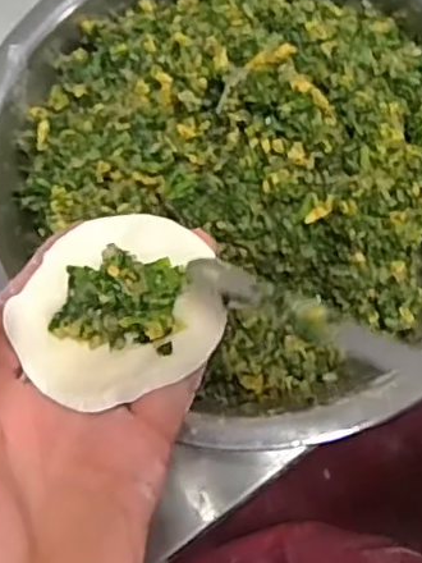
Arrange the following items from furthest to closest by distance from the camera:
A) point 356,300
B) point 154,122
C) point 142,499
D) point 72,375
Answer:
point 356,300, point 154,122, point 72,375, point 142,499

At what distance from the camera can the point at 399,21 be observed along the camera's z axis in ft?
1.370

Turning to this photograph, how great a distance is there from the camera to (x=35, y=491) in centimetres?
23.1

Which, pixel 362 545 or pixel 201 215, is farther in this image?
pixel 362 545

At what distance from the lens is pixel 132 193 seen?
0.365 m

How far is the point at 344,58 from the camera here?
358 millimetres

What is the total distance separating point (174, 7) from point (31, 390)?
0.770ft

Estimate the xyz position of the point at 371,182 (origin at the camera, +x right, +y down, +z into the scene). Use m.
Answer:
(0.082, -0.051, 0.372)

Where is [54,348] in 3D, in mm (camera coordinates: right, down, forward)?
(-55, 23, 265)

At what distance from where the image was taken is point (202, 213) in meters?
0.371

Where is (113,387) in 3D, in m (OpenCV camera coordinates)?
(-0.033, 0.035, 0.255)

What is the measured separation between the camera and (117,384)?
256mm

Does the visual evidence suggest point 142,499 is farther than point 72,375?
No

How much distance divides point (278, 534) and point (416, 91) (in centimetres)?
29.5

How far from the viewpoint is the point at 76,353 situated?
0.266 meters

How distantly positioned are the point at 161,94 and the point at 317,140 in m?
0.081

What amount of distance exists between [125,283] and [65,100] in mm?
189

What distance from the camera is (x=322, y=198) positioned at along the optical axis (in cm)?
36.0

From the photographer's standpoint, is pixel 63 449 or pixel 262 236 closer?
pixel 63 449

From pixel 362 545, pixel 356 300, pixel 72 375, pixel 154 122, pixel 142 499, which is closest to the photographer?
pixel 142 499

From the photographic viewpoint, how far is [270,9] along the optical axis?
0.398 meters

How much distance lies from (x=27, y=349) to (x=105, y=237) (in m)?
0.048

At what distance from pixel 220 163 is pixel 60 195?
87 millimetres
